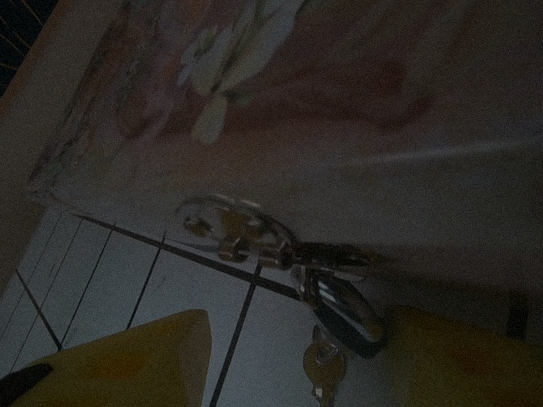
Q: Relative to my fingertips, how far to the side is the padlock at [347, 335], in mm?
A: 11 right
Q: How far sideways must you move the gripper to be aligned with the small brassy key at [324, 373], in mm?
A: 9 right
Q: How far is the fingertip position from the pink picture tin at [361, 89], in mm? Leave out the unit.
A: 75
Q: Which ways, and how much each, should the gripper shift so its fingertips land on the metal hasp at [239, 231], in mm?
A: 10 left, 43 up, 21 back
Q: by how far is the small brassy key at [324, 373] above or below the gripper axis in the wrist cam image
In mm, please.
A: 32 down
